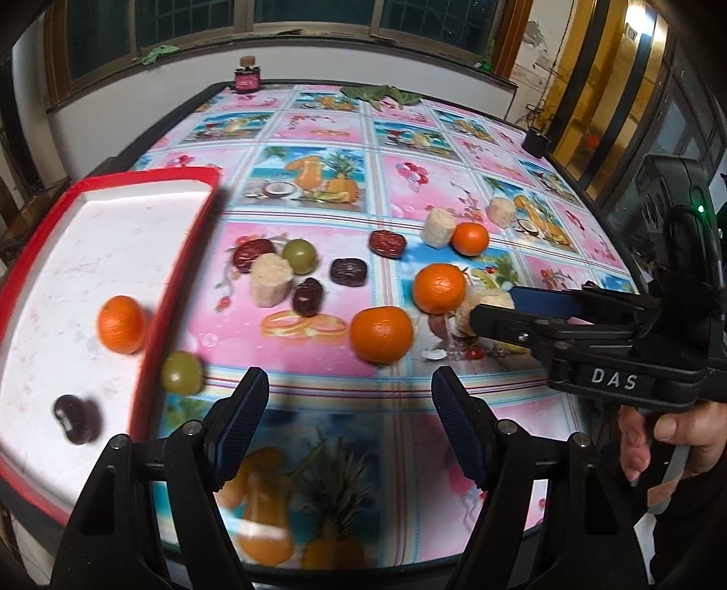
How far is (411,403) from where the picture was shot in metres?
0.153

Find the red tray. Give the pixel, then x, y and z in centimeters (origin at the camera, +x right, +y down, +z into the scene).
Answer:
(177, 290), at (-11.4, -0.5, 16.1)

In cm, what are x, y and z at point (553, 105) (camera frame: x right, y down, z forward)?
(115.6, -108.7, 97.1)

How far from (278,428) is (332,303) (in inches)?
3.51

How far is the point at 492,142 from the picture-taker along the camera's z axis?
1.484 ft

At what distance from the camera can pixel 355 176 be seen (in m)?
0.283

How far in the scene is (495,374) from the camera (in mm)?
169

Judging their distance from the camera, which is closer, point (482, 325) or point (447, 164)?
point (482, 325)

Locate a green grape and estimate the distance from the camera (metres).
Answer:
(181, 373), 0.127 metres

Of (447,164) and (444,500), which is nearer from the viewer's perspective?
(444,500)

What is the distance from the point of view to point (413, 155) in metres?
0.334

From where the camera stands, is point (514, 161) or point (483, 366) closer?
point (483, 366)

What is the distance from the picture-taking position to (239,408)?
8.2 cm

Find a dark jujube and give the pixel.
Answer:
[75,417]

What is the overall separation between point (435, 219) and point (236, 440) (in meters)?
0.206

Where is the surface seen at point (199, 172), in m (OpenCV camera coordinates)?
(-0.143, -0.120, 0.221)

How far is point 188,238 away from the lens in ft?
0.547

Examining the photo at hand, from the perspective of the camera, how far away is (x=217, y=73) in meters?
0.906

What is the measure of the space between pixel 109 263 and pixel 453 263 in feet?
0.972

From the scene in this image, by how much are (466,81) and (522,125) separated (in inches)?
17.12
